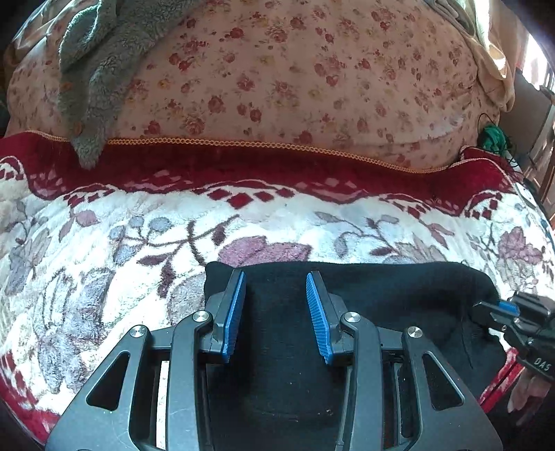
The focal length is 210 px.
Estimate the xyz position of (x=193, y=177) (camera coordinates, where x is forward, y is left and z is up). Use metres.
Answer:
(0.293, 0.120, 0.074)

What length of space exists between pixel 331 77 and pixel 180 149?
0.947ft

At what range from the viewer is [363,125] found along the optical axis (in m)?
0.34

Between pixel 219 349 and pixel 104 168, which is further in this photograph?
pixel 104 168

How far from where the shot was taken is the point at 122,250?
173mm

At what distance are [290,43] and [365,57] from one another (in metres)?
0.16

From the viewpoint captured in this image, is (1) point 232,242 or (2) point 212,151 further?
(2) point 212,151

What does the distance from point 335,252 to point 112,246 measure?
0.23 meters

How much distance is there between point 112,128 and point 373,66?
1.655 feet

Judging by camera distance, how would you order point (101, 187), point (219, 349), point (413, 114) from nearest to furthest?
point (219, 349) < point (101, 187) < point (413, 114)

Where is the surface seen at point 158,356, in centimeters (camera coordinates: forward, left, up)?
(6.5, 4.7, -5.2)

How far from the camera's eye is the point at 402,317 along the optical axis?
0.400ft

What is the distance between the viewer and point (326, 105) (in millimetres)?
316

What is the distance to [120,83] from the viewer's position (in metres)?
0.22

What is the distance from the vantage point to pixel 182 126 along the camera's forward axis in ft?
0.96

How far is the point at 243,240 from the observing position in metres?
0.21

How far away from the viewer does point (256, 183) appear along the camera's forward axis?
289mm

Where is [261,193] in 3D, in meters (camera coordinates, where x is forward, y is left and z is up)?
(0.273, 0.017, 0.044)

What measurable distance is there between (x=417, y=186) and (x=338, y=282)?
37.3 cm

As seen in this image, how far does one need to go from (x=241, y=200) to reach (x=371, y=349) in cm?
22.2

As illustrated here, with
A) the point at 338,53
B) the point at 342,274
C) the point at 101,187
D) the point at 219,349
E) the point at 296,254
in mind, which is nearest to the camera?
the point at 219,349

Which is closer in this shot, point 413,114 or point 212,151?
point 212,151

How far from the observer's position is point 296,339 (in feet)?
0.37
